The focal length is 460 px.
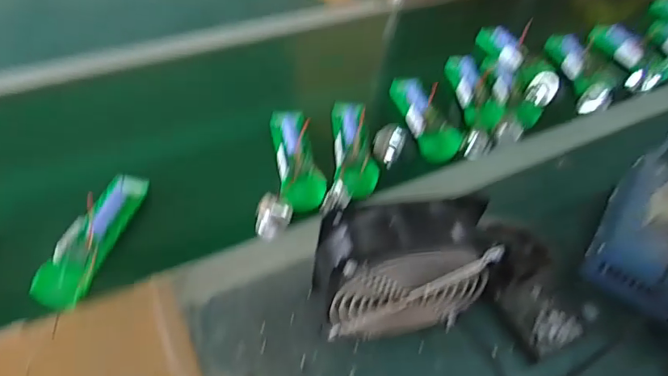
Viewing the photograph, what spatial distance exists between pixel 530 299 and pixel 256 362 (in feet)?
0.947

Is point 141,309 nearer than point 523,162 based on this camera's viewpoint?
Yes

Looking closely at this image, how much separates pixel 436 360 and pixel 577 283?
178mm

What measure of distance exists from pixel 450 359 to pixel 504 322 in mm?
72

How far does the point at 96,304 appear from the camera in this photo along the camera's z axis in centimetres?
43.5

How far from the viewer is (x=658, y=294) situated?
1.524 ft

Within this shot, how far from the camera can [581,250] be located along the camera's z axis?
520 mm

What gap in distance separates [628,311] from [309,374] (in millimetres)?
326

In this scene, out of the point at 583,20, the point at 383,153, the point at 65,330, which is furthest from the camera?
the point at 583,20

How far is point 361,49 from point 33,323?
96.4cm

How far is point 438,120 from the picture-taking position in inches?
24.78

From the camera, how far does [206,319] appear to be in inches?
17.36

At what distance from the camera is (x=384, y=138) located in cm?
61.1

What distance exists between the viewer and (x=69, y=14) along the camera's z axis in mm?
806

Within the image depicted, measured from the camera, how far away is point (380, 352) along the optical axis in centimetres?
44.4

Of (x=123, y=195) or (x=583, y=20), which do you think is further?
(x=583, y=20)

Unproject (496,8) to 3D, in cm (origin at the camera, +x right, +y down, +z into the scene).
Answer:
(30.7, -34.1, 89.1)

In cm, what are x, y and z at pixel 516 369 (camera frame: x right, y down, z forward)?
(17.2, 17.2, 44.7)

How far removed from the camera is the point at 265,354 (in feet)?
1.415

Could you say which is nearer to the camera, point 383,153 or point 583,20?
point 383,153

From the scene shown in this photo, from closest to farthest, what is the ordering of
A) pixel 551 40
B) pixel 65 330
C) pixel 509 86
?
1. pixel 65 330
2. pixel 509 86
3. pixel 551 40

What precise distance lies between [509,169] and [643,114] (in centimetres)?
17.2

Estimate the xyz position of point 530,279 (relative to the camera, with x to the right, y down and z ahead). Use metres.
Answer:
(0.205, 0.096, 0.495)
